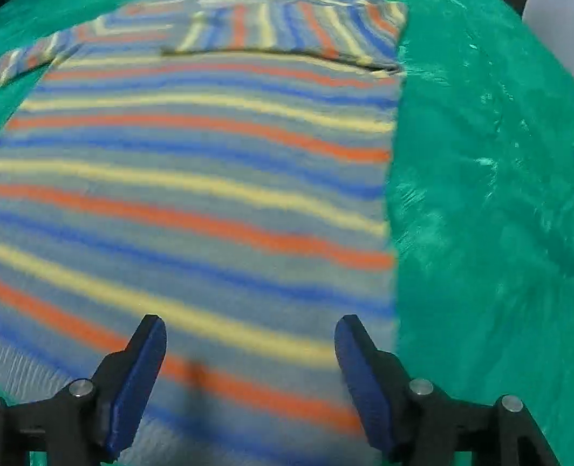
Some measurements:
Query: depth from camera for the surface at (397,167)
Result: Approximately 0.202 metres.
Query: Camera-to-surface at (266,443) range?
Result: Approximately 0.124 metres.
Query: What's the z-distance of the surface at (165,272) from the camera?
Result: Approximately 0.164 metres.
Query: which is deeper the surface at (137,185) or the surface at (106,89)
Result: The surface at (106,89).
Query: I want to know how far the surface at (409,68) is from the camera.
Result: Approximately 0.261 metres.
